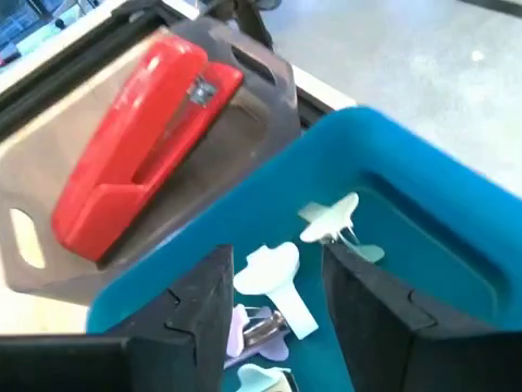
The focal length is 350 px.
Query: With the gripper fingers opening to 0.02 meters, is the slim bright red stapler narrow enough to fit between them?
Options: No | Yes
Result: No
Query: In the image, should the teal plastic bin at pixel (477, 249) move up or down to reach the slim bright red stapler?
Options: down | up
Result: up
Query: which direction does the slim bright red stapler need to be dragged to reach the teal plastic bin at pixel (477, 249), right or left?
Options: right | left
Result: right
